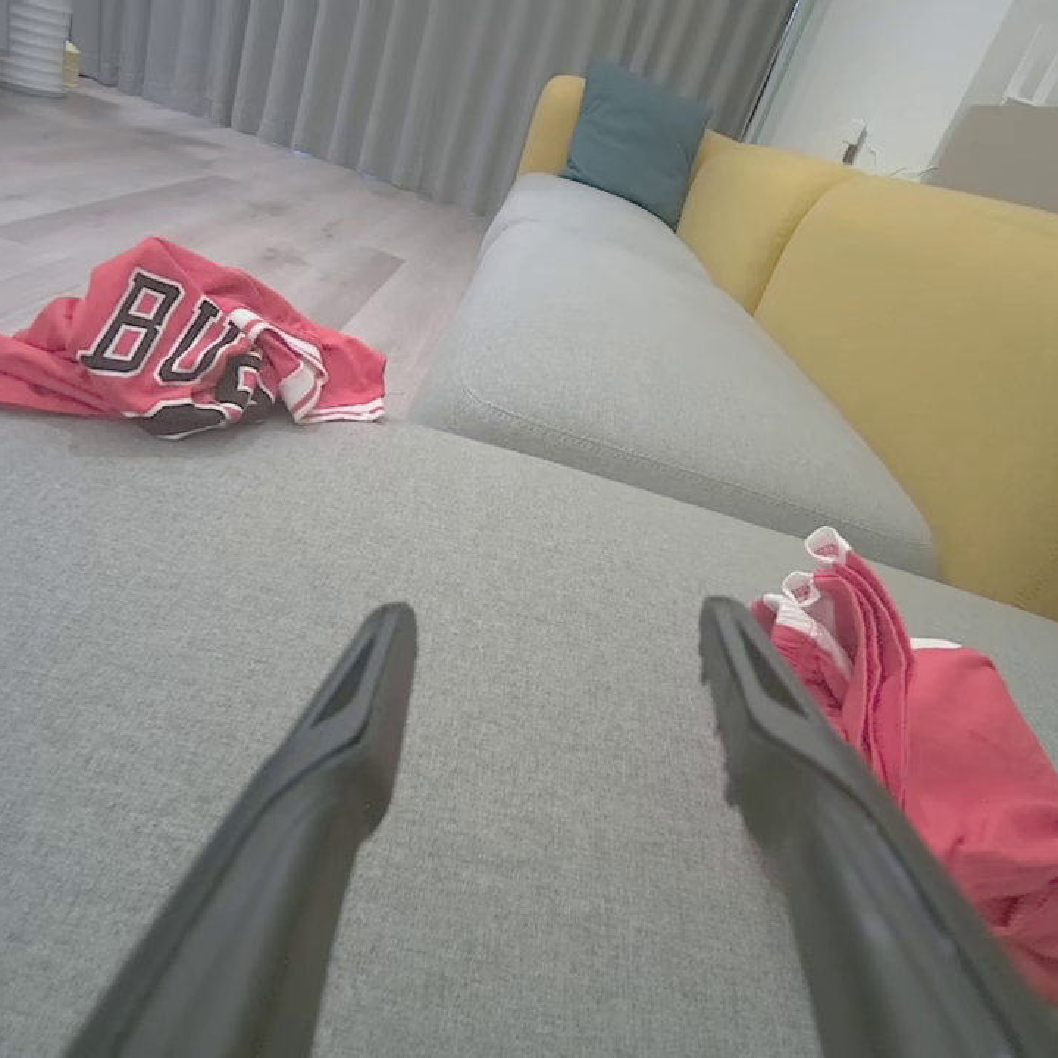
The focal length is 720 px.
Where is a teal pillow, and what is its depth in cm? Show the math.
Pixel: (637, 127)
Endpoints: (579, 117), (689, 167)
Apparent size = √((689 − 579)² + (167 − 117)²) = 121 px
True size ≈ 42.3 cm
Distance from the camera = focal length × true size / apparent size = 720 × 42.3 / 121 = 251.7 cm
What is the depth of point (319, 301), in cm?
170.1
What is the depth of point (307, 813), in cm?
7.0
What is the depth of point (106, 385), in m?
0.331
